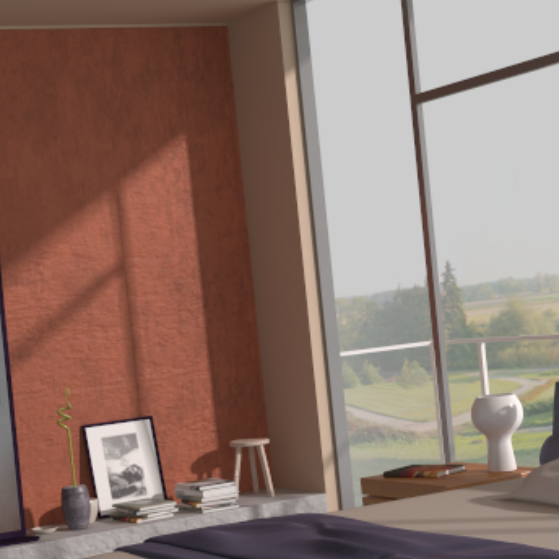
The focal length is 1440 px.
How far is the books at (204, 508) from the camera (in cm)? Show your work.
Edges: (177, 508), (238, 507)
True size ~ 35.7 cm
Apparent size = sqrt((238 - 177)**2 + (508 - 507)**2) = 61 px
Depth = focal length * true size / apparent size = 1440 * 35.7 / 61 = 842.8 cm
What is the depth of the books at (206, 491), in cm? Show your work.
Edges: (175, 493), (237, 488)
True size ~ 36.5 cm
Apparent size = sqrt((237 - 175)**2 + (493 - 488)**2) = 62 px
Depth = focal length * true size / apparent size = 1440 * 36.5 / 62 = 847.7 cm
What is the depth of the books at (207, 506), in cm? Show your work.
Edges: (177, 507), (237, 506)
True size ~ 35.0 cm
Apparent size = sqrt((237 - 177)**2 + (507 - 506)**2) = 60 px
Depth = focal length * true size / apparent size = 1440 * 35.0 / 60 = 840.0 cm
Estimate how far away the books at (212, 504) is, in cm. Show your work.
Edges: (179, 506), (237, 503)
True size ~ 33.7 cm
Apparent size = sqrt((237 - 179)**2 + (506 - 503)**2) = 58 px
Depth = focal length * true size / apparent size = 1440 * 33.7 / 58 = 836.7 cm
